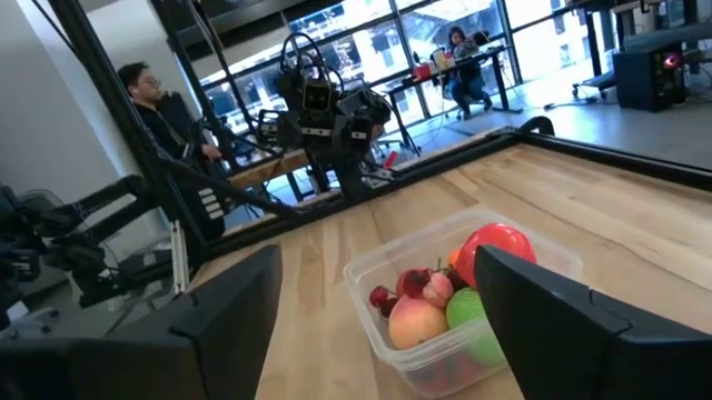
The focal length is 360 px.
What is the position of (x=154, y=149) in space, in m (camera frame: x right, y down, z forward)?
(-0.404, -0.100, 0.725)

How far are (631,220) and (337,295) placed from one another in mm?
350

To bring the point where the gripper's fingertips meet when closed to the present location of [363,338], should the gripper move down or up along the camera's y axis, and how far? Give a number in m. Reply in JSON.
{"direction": "down", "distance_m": 0.125}

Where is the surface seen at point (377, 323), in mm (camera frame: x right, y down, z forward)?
(24, 134, 388)

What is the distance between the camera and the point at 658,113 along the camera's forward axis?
2721 millimetres

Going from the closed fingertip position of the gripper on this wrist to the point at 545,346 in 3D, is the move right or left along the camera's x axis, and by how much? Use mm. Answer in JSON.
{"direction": "right", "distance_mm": 30}

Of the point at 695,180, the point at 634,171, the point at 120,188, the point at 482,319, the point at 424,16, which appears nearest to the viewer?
the point at 482,319

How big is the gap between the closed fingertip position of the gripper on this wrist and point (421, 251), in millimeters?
300

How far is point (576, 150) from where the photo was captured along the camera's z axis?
59.9 centimetres

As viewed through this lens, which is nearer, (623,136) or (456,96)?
(623,136)

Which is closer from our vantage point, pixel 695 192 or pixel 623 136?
pixel 695 192

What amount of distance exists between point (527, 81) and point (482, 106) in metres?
0.637

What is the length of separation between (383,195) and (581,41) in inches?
179.25

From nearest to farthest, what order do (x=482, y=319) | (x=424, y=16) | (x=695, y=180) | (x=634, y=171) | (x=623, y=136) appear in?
(x=482, y=319)
(x=695, y=180)
(x=634, y=171)
(x=623, y=136)
(x=424, y=16)

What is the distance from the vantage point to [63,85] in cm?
307.0

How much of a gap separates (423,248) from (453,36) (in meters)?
4.372

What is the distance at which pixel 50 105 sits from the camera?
10.161ft

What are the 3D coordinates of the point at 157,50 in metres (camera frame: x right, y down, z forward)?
(-2.012, -1.512, 3.661)

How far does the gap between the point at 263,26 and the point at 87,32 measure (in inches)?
156.95

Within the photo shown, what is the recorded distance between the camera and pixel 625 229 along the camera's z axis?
0.387 m

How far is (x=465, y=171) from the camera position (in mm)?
728

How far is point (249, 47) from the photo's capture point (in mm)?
4268

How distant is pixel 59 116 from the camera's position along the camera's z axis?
3.122m

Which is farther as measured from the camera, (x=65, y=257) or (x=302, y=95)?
(x=65, y=257)

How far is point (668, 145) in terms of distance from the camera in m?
2.223

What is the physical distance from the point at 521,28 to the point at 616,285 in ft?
15.097

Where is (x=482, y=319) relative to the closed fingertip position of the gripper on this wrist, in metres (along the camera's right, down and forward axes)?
(0.076, 0.063, 0.136)
